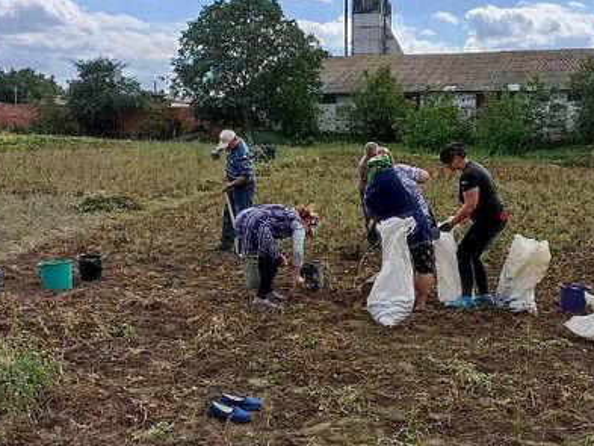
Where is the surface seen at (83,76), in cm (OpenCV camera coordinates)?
(-1010, -700, 3982)

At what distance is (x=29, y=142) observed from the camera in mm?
29312

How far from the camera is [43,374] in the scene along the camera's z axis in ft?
15.4

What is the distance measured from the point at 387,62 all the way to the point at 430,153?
1497cm

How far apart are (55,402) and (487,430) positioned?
7.75ft

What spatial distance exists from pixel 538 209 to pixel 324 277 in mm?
6342

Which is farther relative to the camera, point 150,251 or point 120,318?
point 150,251

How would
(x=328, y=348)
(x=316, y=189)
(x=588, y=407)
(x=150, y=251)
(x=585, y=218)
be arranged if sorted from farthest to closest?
1. (x=316, y=189)
2. (x=585, y=218)
3. (x=150, y=251)
4. (x=328, y=348)
5. (x=588, y=407)

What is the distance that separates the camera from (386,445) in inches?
153

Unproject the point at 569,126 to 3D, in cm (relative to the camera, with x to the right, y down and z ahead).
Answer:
(1164, -417, 3308)

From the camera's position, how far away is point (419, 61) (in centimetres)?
4446

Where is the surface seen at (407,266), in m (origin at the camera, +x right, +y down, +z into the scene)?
(0.85, 0.34, 6.04)

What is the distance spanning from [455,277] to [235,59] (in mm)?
34056

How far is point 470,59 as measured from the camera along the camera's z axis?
4315cm

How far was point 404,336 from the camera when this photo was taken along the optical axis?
5754 mm

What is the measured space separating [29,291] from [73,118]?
1339 inches

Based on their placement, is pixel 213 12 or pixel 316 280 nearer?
pixel 316 280

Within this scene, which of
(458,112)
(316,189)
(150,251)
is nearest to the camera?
(150,251)

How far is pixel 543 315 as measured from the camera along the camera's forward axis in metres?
6.27

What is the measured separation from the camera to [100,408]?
175 inches

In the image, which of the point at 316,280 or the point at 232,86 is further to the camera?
the point at 232,86

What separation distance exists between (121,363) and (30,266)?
3686 mm

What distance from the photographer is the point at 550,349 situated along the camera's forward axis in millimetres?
5284
